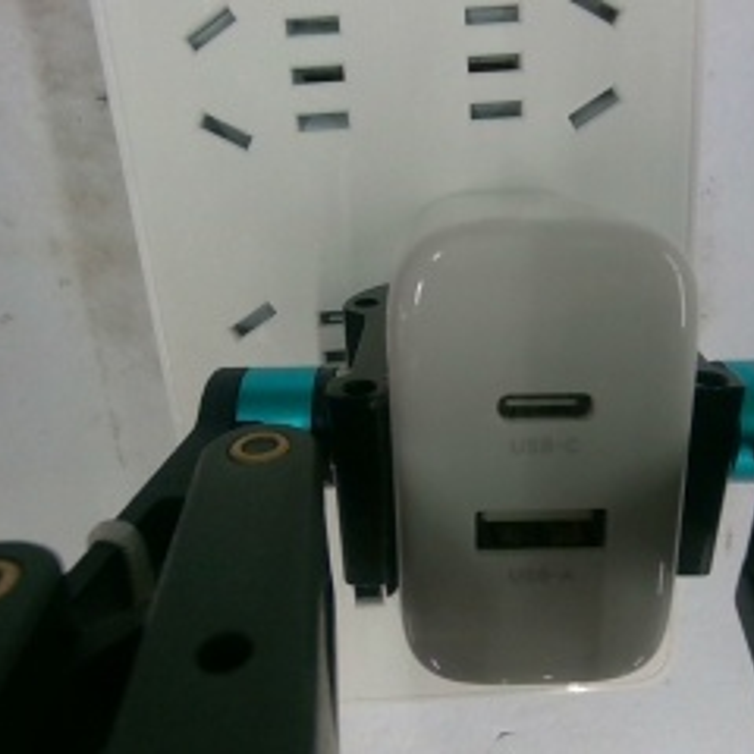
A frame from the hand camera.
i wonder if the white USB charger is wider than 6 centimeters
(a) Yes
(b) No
b
